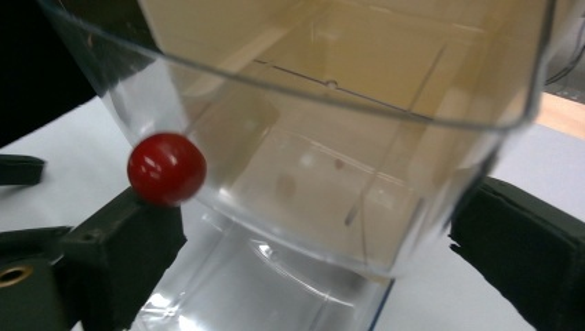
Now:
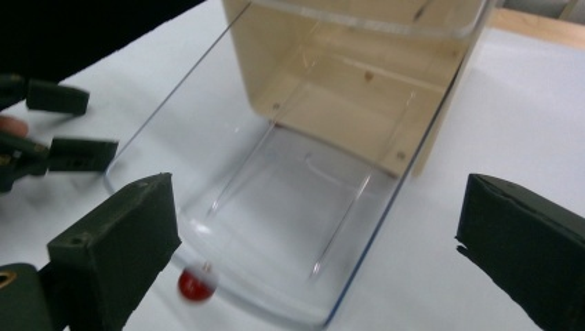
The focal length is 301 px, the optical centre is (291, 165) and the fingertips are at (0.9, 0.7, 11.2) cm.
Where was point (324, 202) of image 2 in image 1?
[291, 304]
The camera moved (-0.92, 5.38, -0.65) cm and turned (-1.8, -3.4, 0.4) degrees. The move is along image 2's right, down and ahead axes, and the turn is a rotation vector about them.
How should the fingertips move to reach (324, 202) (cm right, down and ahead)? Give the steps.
Same point in image 1: (291, 304)
Lens distortion: small
Without the rotation = (291, 304) rotated by (1.8, 3.4, -0.4) degrees = (310, 293)
Disparity in y = 293 − 202 = 91 px
Pixels from centre = 293 − 165 = 128 px
Depth = (focal length × move down − pixels from centre × move ahead) / disparity = (301 × 5.38 − 128 × (-0.65)) / 91 = (1619.38 − (-83.2)) / 91 = 1702.58 / 91 = 18.7 cm
Right of the camera = (x − centre x) × depth / focal length = (324 − 291) × 18.7 / 301 = 2.1 cm
Down from the camera = (y − centre y) × depth / focal length = (202 − 165) × 18.7 / 301 = 2.3 cm
From the fingertips = (right, down, depth) − fingertips = (2.1, 2.3, 18.7) − (0.9, 0.7, 11.2) = (1.2, 1.6, 7.5) cm
Between the fingers? no
